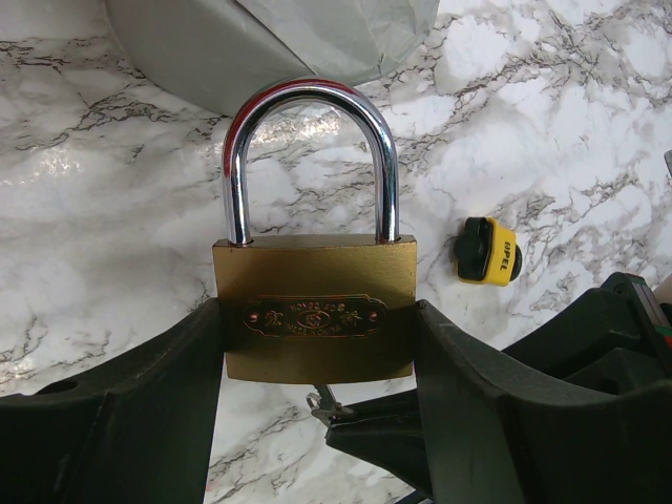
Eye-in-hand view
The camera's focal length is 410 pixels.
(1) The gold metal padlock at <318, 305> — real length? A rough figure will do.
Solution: Best guess, 99 millimeters.
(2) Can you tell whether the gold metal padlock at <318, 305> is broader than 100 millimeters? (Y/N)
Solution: N.
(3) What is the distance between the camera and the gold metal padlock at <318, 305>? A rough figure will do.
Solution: It's roughly 134 millimeters from the lens.
